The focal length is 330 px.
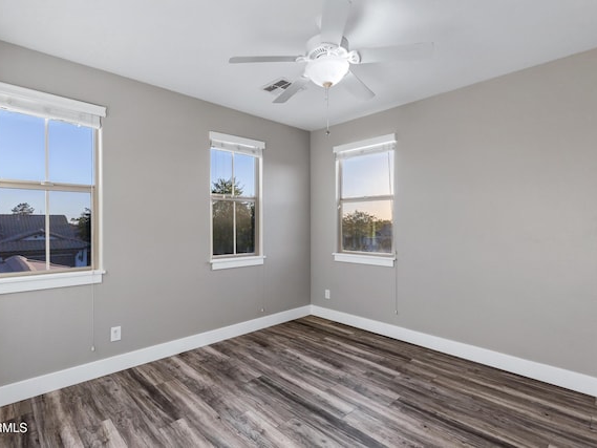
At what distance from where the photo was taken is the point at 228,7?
2096 millimetres

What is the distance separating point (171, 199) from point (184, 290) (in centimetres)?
95

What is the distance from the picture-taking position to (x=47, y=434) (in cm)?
206

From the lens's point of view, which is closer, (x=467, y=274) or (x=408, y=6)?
(x=408, y=6)

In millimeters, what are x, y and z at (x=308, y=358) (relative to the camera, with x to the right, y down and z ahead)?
(103, 1350, 3321)

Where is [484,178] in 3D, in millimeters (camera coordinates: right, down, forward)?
(1792, -436, 3247)

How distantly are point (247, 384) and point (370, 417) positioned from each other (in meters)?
1.03

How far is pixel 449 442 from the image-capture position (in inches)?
81.8

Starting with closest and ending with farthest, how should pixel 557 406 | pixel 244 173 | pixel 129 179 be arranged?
pixel 557 406
pixel 129 179
pixel 244 173

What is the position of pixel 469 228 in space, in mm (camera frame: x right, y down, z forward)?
(1703, 42, 3346)

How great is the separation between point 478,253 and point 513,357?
3.18 ft

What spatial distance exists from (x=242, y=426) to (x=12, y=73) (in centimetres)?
310

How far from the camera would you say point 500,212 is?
315 centimetres

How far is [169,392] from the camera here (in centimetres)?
260

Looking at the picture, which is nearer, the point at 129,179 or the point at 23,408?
the point at 23,408

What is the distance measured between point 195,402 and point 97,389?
2.82 feet

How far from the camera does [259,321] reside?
4.16m

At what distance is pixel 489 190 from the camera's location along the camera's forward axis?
322 centimetres

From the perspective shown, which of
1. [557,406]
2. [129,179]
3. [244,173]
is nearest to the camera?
[557,406]

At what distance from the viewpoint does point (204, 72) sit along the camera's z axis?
296 centimetres

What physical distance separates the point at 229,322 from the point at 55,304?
176 centimetres

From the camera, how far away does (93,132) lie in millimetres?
2869

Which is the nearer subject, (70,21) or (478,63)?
(70,21)
